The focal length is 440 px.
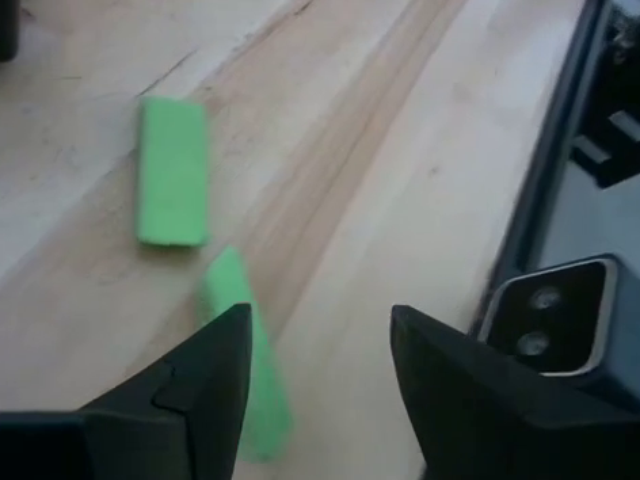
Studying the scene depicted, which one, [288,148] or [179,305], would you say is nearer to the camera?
[179,305]

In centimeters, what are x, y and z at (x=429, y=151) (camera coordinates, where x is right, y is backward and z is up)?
(4.8, -20.2, 4.0)

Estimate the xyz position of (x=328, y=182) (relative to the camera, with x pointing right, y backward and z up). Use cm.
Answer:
(0.3, -17.2, 2.2)

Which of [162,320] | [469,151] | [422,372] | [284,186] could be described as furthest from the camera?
[469,151]

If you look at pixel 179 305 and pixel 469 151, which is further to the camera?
pixel 469 151

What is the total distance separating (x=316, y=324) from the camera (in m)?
0.150

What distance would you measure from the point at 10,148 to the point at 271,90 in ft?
0.316

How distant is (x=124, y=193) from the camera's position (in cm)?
13.7

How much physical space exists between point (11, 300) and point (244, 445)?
0.075 m

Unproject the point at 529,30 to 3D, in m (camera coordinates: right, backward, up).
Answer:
(0.124, -0.273, 0.125)

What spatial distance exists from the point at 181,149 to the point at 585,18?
300 mm

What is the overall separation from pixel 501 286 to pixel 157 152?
13.3 cm

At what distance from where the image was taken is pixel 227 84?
0.555ft

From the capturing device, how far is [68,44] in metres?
0.147

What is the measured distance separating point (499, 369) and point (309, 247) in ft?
0.307

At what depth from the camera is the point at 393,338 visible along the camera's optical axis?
4.20 inches

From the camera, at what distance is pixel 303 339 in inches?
5.74

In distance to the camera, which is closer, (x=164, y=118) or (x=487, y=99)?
(x=164, y=118)

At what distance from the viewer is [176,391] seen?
0.062m

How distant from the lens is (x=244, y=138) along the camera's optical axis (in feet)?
0.537

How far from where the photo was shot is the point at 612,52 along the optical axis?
1.514ft

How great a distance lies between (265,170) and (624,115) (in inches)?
18.99

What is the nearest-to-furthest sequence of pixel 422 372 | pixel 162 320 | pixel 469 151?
pixel 422 372, pixel 162 320, pixel 469 151
